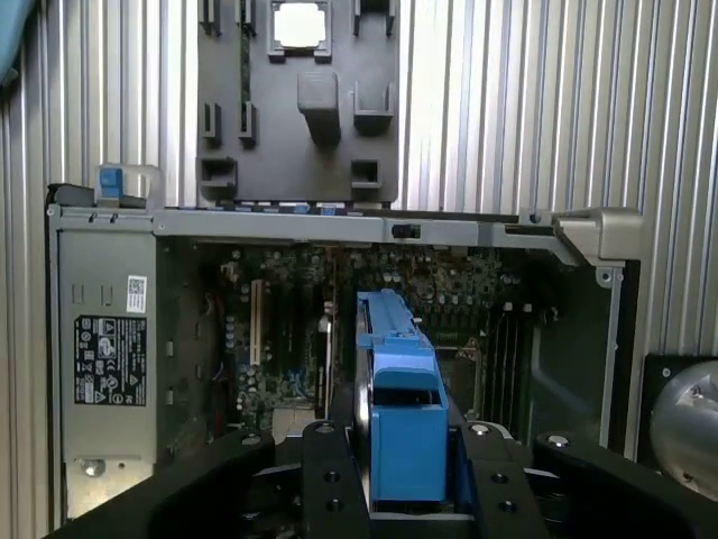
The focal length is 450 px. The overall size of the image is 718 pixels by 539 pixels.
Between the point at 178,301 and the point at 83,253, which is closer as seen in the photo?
the point at 83,253

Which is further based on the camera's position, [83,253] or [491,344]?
[491,344]

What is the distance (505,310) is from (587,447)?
36.1 centimetres

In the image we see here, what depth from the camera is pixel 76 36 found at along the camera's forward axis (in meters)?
0.452

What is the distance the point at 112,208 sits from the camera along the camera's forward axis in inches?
11.86

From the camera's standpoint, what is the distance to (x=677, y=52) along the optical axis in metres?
0.473

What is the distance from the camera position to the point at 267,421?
1.525 ft

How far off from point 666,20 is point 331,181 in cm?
39.9

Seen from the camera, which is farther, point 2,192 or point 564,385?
point 2,192

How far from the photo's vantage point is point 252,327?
44.8 cm

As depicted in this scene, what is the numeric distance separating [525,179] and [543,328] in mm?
160

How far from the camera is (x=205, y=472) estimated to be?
0.094 meters

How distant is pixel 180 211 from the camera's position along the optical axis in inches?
11.78

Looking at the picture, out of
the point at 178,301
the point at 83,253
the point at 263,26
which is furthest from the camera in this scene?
the point at 263,26

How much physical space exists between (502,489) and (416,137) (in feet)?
1.391

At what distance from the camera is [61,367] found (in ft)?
1.014

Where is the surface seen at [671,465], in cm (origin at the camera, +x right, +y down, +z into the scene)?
(34.4, 21.0, 48.4)

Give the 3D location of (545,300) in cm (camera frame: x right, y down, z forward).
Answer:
(18.5, 2.5, 43.9)

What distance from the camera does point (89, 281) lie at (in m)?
0.304

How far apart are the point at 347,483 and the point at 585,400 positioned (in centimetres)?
33.4

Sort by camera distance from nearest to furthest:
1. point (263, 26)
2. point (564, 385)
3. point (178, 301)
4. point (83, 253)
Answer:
point (83, 253) < point (178, 301) < point (564, 385) < point (263, 26)

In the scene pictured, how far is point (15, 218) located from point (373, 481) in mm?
518

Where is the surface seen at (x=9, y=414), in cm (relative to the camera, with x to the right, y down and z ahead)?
(-38.2, 15.3, 47.8)
